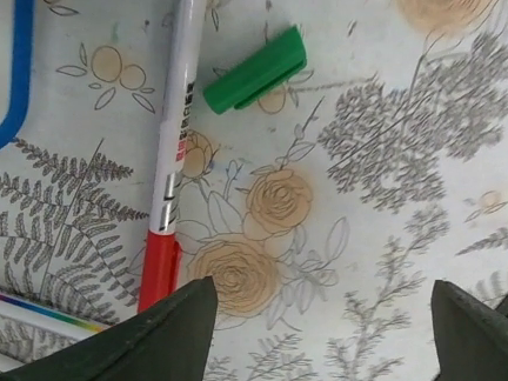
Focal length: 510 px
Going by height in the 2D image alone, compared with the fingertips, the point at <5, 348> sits lower.
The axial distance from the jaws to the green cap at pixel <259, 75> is 7.9 centimetres.
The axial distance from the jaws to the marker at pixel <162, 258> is 4.2 centimetres.
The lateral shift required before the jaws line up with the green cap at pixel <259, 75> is 2.3 centimetres to the left.
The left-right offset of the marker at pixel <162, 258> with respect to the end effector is 6.6 centimetres to the left.
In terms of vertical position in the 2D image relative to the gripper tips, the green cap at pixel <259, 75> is further up.
